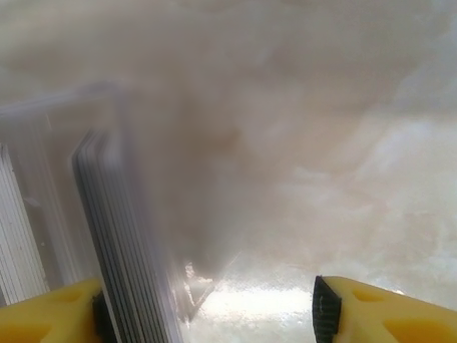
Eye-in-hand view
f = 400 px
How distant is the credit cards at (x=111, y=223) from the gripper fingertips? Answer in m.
0.036 metres
